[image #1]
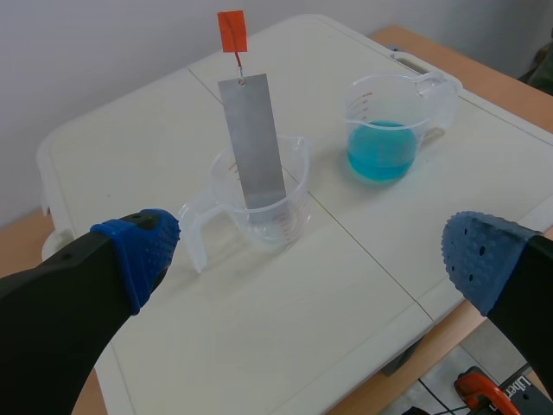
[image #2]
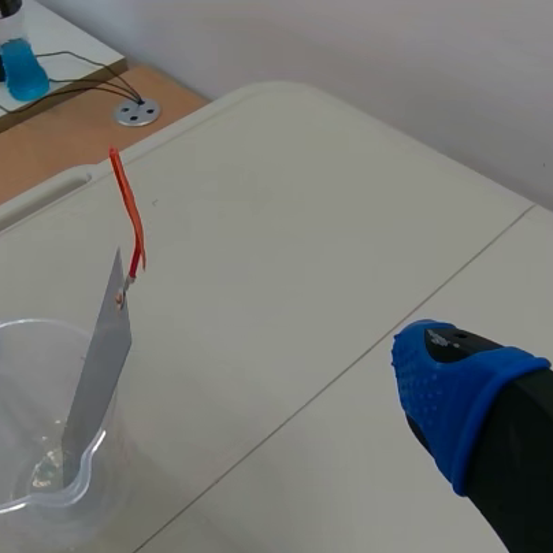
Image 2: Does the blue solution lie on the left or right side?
Left.
